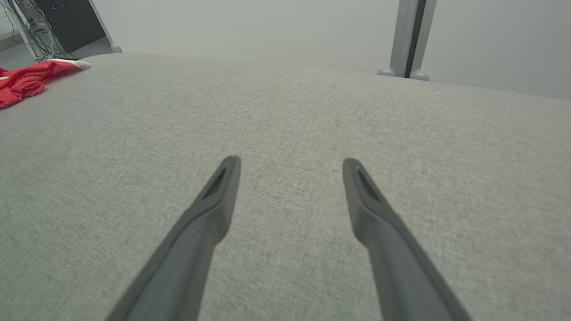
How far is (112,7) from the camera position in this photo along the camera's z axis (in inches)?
32.35

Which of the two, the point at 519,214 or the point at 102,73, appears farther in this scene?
the point at 102,73

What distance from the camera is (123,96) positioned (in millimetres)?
319

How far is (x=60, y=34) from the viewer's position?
1.618 meters

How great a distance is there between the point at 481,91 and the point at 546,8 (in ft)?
0.952

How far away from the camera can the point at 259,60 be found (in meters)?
0.694

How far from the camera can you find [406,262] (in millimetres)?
65

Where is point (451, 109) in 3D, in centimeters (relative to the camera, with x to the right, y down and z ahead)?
(15.4, -4.8, 23.3)

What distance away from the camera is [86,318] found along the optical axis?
5.40 inches

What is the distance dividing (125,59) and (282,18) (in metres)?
0.342

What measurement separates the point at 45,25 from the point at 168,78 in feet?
6.315

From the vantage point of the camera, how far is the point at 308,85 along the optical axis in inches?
11.61

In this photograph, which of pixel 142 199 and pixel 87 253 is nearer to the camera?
pixel 87 253

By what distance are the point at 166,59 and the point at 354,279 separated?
0.437 meters

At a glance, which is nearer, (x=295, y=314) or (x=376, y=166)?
(x=295, y=314)

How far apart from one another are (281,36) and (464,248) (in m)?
0.606

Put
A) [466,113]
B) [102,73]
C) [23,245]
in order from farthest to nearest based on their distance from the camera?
[102,73], [466,113], [23,245]

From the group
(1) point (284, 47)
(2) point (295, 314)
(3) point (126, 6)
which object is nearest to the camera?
(2) point (295, 314)

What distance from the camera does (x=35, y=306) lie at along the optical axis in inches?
5.73

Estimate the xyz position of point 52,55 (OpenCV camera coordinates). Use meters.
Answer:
(-1.436, -0.650, 1.574)

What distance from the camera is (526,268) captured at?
0.405ft

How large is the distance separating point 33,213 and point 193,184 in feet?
0.405

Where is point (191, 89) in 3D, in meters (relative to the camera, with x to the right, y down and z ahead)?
(-0.112, -0.085, 0.312)
